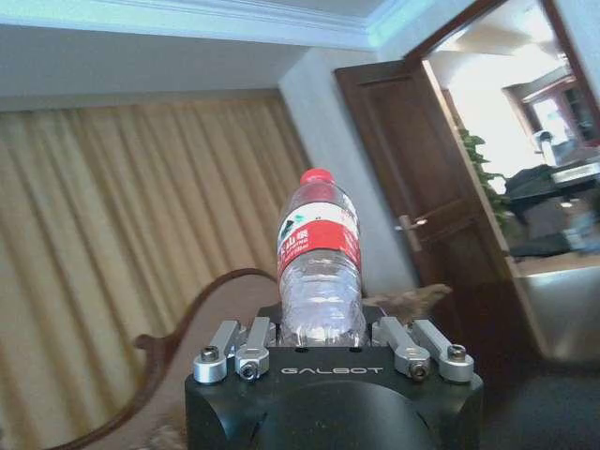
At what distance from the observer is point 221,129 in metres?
2.837

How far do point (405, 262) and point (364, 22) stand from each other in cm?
186.7

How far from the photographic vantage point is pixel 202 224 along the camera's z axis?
8.284 ft

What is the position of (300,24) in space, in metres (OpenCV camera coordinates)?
(-0.008, -1.330, 2.381)

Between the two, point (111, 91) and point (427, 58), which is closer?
point (111, 91)

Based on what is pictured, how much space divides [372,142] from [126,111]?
1.629 metres

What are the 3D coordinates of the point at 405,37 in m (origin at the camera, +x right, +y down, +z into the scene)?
(0.763, -1.421, 2.701)

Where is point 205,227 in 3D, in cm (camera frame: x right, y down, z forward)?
(-65.9, -1.7, 253.6)

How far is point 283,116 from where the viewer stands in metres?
3.216

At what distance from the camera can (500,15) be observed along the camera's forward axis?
2286mm

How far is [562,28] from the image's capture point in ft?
6.712

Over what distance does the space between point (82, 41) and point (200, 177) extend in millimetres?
1133

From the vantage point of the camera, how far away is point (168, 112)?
102.85 inches

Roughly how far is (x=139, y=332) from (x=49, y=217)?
785mm

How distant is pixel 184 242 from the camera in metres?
2.416

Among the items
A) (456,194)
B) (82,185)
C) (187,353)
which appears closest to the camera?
(187,353)

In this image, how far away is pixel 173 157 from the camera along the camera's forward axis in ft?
8.324

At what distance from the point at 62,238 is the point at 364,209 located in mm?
1785

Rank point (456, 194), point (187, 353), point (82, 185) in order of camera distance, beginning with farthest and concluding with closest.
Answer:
point (456, 194) > point (82, 185) > point (187, 353)

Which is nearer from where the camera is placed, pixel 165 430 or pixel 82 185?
pixel 165 430

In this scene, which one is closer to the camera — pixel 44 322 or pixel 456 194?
pixel 44 322

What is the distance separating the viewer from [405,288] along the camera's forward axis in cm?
240.2

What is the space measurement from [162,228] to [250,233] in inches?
24.80
